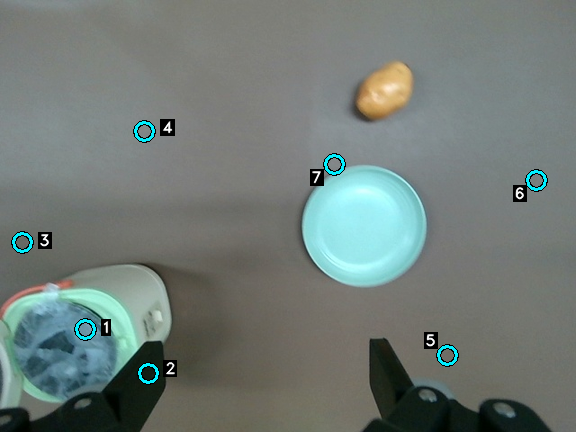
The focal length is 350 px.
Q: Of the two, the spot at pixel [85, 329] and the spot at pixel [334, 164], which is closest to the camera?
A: spot at pixel [85, 329]
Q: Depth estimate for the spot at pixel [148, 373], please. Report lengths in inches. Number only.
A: 4.9
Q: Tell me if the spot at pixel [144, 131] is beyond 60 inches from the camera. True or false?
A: false
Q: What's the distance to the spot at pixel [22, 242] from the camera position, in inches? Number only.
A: 24.5
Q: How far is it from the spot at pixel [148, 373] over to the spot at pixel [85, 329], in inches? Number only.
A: 15.7
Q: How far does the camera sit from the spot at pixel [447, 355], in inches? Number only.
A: 24.2
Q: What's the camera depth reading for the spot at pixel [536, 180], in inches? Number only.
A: 22.1
